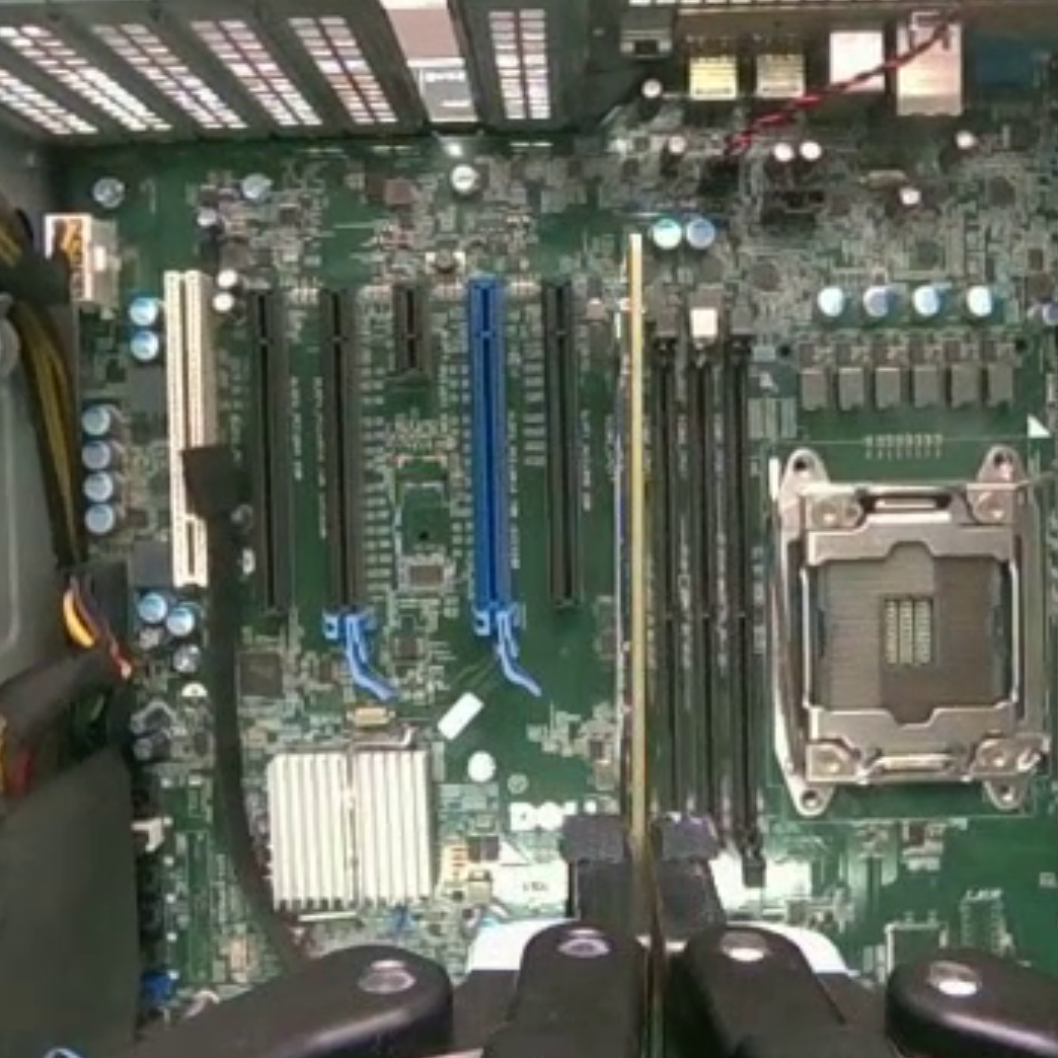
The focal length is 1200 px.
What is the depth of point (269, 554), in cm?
32.9
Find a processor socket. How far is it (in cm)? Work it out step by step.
Pixel: (910, 615)
Edge pixels: (907, 489), (912, 784)
Span in the image = sqrt((912 - 907)^2 + (784 - 489)^2) = 295 px
Actual span ≈ 8.3 cm
Distance from the camera = focal length * actual span / span in the image = 1200 * 8.3 / 295 = 33.8 cm
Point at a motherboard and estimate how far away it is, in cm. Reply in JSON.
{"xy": [755, 484], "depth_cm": 33.8}
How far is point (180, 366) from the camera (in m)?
0.324
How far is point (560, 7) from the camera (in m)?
0.240
